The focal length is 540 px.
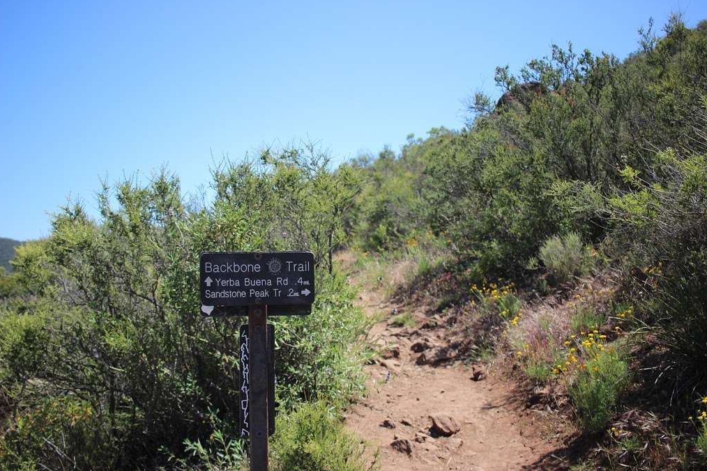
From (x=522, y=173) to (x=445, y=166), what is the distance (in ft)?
9.87

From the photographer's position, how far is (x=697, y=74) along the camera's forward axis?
732 cm

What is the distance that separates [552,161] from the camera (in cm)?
904

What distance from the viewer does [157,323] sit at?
5.37m

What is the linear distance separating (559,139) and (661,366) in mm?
5239

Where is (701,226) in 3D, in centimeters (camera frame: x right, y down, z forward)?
(295, -8, 456)

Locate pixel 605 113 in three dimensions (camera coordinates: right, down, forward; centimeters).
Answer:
(413, -199, 881)

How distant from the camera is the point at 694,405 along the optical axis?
4.02 m

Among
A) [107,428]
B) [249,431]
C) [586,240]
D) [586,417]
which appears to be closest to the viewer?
[249,431]

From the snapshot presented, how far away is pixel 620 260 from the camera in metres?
6.84

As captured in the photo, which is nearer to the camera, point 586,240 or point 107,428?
point 107,428

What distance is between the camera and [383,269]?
1292 cm

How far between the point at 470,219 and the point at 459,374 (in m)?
4.03

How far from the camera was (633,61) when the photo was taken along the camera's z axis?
9.98 metres

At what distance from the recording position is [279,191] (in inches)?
253

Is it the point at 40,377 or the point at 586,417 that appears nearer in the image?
the point at 586,417

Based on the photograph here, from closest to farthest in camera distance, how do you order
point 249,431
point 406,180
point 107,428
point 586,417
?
point 249,431, point 586,417, point 107,428, point 406,180

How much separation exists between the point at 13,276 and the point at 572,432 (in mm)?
12326

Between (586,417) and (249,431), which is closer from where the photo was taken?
(249,431)

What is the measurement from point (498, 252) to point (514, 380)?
3.29 meters

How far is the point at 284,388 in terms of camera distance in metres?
5.17

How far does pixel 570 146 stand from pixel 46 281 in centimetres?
818

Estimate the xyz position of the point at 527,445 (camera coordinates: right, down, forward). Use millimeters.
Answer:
(1608, 1942, 4980)
